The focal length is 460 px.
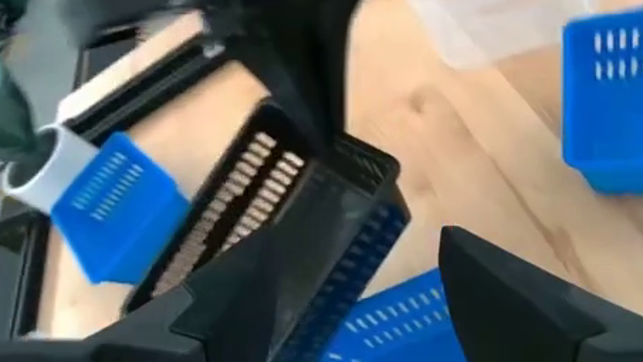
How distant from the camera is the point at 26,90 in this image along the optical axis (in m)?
3.12

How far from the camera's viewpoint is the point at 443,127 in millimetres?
377

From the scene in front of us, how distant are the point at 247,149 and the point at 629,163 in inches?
7.89

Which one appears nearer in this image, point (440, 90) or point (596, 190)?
point (596, 190)

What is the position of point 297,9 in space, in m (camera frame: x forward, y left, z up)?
(0.194, 0.010, 0.073)

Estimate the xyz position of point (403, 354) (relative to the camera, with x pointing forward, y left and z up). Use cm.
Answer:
(29.9, -5.3, -11.2)

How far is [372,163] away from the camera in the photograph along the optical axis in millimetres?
205

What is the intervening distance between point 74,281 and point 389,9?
0.45 m

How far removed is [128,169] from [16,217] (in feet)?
0.56

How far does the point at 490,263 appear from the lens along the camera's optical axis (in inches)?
3.32

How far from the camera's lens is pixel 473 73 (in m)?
0.39

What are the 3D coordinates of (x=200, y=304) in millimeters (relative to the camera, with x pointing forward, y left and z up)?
(69, 18, -18)

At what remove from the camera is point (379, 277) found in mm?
338

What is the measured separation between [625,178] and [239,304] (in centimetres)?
26.7

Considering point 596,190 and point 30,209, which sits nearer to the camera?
point 596,190

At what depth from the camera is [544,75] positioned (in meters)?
0.36

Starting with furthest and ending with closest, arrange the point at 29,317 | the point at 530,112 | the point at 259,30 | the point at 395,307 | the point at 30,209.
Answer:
the point at 30,209, the point at 29,317, the point at 530,112, the point at 395,307, the point at 259,30

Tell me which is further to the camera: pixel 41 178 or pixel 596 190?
pixel 41 178

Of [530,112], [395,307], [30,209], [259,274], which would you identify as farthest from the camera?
[30,209]

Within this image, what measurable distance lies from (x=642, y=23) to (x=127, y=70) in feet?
2.09

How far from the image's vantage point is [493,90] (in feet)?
1.22

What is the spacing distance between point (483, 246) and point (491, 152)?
0.27 m

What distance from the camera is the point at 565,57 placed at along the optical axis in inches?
11.41
